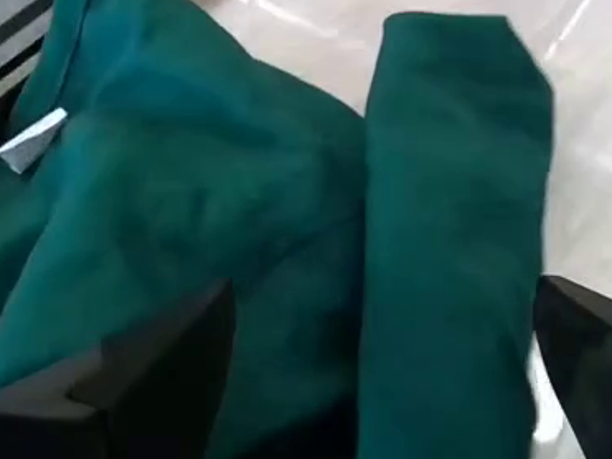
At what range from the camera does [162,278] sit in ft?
0.415

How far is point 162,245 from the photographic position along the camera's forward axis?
130 millimetres

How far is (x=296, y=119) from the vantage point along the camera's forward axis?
0.151 metres

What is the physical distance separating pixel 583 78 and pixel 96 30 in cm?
18.0

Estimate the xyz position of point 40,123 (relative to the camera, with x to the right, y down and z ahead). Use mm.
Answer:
(-85, -34, 177)

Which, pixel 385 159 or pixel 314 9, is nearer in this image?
pixel 385 159

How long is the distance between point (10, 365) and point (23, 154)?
8.3 centimetres

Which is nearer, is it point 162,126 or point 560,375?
point 560,375

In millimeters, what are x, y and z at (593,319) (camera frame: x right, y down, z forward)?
(46, 14, 82)

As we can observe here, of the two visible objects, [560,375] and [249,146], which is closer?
[560,375]

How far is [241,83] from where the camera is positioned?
0.155m

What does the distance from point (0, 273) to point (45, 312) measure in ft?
0.123

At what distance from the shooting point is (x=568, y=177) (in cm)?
18.0

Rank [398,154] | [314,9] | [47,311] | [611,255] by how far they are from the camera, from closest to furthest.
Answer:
[47,311] → [398,154] → [611,255] → [314,9]

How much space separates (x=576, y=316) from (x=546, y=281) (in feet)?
0.047

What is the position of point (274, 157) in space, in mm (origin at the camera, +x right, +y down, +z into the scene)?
(-8, -19, 145)

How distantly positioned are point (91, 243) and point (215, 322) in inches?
1.92

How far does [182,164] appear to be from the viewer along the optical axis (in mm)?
142

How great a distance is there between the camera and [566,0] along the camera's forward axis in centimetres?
22.2

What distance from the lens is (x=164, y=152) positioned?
0.473 feet

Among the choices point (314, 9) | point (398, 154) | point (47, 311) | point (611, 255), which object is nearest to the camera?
point (47, 311)

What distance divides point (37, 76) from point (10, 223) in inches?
2.72

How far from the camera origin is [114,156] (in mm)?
139
